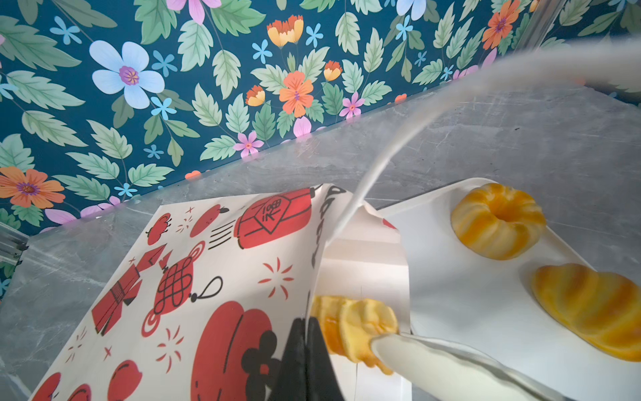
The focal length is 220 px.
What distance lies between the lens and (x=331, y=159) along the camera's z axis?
0.43 metres

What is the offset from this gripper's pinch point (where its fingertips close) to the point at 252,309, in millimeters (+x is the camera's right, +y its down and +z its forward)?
(-30, 3, 28)

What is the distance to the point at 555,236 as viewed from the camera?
0.28 metres

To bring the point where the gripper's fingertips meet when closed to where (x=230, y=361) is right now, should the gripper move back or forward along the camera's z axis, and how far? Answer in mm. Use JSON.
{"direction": "forward", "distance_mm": 17}

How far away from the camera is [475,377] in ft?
0.37

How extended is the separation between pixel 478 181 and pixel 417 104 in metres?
0.23

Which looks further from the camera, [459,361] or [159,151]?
[159,151]

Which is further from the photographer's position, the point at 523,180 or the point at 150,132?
the point at 150,132

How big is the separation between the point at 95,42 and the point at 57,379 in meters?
0.37

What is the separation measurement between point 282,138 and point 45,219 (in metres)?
0.48

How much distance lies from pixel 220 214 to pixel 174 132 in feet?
0.95

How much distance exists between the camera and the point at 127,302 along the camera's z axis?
196 mm

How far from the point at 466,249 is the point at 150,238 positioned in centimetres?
39.1

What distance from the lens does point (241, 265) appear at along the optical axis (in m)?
0.14

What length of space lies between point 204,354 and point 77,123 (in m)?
0.42

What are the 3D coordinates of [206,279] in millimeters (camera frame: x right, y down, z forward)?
(-70, 49, 154)

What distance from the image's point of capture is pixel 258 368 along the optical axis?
0.10 m

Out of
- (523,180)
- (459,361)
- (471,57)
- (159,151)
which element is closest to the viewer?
(459,361)

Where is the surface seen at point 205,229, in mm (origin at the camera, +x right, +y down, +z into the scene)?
(-92, 22, 202)

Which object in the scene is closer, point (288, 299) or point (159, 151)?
point (288, 299)

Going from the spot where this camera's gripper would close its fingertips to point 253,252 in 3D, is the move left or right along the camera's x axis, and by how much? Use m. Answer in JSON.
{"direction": "left", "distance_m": 0.035}

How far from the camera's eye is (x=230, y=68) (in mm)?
374

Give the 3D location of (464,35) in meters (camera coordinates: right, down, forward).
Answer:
(0.344, -0.344, 0.488)

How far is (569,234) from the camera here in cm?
28.9

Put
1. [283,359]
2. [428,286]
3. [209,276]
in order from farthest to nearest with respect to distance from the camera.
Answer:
[428,286] → [209,276] → [283,359]

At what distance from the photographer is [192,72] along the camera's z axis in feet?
1.18

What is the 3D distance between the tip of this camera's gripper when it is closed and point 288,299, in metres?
0.02
